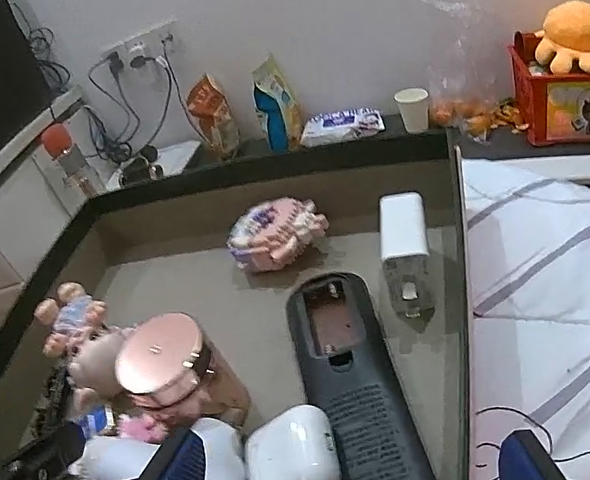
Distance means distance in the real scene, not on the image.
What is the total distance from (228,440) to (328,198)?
0.17 metres

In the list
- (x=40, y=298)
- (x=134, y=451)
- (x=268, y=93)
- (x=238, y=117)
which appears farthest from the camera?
(x=238, y=117)

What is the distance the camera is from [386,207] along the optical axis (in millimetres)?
246

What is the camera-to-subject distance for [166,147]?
1.31 meters

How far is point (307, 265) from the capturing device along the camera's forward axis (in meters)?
0.29

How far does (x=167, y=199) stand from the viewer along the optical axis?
13.20 inches

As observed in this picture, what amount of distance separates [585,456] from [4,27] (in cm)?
140.3

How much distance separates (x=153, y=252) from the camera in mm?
356

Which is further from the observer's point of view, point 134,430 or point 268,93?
point 268,93

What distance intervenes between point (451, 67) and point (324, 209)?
800 millimetres

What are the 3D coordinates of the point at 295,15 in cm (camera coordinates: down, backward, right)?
(-53.1, -102.0, -1.2)

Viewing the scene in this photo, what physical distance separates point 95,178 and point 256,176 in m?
0.97

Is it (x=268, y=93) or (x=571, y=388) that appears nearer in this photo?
(x=571, y=388)

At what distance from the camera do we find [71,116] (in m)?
1.21

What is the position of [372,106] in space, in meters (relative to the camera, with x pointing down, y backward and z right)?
(-0.335, -1.128, 0.185)

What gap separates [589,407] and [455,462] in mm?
65

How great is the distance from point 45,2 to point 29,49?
0.14 metres

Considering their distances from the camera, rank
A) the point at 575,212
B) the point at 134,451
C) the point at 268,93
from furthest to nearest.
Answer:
the point at 268,93
the point at 575,212
the point at 134,451

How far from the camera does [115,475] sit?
0.15 metres

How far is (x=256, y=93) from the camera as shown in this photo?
1.01m

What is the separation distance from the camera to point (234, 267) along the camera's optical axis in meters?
0.31

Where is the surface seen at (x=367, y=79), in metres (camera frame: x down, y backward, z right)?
(-0.394, -1.087, 0.166)
